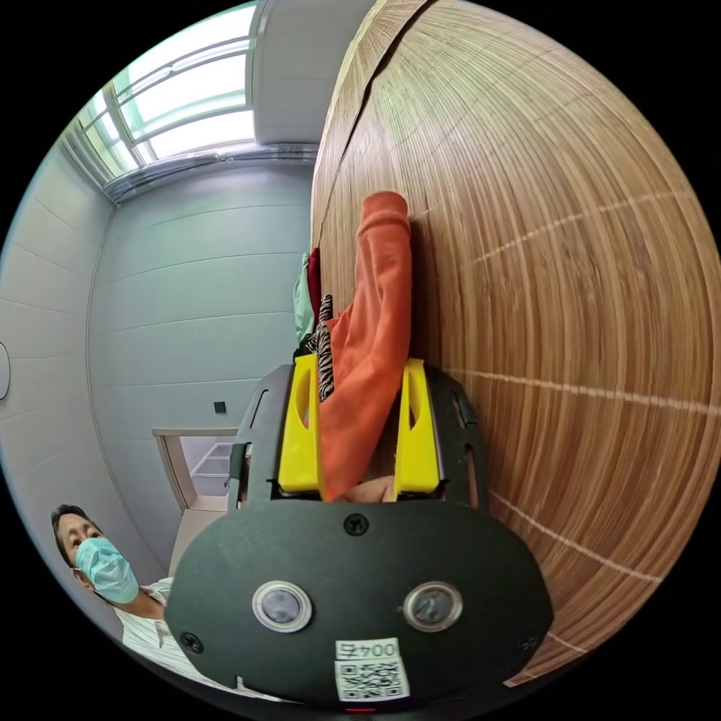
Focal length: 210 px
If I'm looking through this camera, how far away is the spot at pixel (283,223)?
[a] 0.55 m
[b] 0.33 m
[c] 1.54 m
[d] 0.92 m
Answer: c
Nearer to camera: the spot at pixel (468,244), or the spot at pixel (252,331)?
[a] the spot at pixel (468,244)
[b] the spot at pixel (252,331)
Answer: a
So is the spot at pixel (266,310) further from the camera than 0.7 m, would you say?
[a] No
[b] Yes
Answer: b
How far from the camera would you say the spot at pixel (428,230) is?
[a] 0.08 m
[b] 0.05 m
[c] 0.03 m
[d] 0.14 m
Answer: d
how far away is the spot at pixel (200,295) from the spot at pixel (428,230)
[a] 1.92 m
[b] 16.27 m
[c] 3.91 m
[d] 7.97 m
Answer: a
